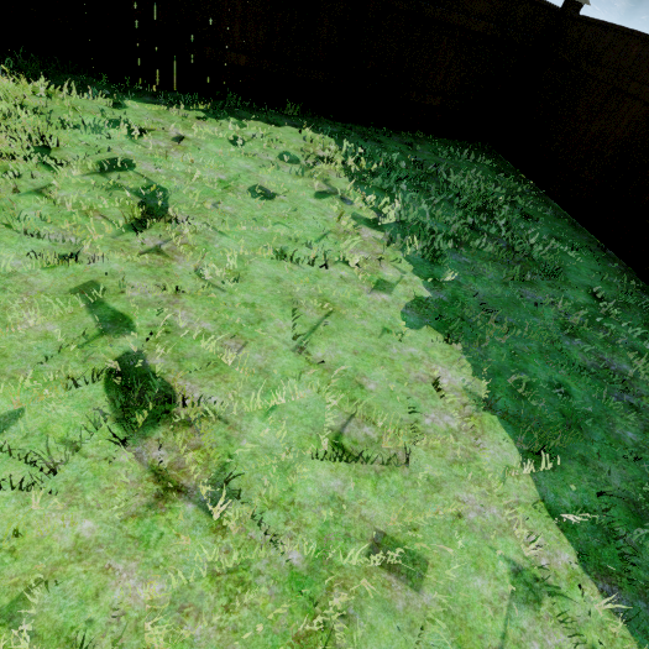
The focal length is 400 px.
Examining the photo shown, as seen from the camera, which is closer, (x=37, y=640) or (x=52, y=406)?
(x=37, y=640)

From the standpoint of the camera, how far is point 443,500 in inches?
88.4

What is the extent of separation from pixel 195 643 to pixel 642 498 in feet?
9.23

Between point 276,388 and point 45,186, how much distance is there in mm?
2684

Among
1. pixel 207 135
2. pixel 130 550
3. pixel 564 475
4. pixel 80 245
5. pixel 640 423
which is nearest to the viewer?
pixel 130 550

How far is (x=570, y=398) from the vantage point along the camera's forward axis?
3.12 meters

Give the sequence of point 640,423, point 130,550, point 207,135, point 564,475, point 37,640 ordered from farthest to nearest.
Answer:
1. point 207,135
2. point 640,423
3. point 564,475
4. point 130,550
5. point 37,640

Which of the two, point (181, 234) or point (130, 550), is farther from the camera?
point (181, 234)

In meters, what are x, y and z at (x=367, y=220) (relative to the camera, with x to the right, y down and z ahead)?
(0.46, -1.11, 4.27)

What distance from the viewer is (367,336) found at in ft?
9.90

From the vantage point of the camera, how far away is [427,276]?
12.5ft

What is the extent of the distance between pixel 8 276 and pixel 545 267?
5.01 metres

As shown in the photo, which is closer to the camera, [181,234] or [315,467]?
[315,467]

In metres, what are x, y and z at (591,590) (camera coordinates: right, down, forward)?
(1.42, 1.41, 2.11)

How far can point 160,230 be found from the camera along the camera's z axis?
128 inches

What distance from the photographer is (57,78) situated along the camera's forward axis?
4.75 metres

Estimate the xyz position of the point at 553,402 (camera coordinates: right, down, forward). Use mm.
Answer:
(1743, 596, 3043)

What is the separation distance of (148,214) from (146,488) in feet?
7.79

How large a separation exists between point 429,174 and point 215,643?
18.4 ft

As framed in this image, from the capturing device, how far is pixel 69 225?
3026mm

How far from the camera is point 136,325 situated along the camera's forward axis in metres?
2.54

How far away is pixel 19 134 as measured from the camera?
11.8ft

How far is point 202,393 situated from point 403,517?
1.32 m
